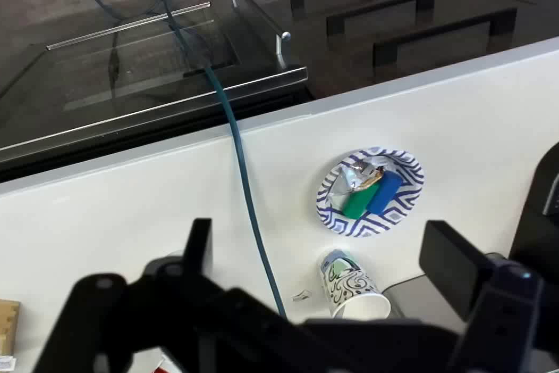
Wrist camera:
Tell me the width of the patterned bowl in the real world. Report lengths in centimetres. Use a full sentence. Side to side, the width of the patterned bowl is about 14.8 centimetres.
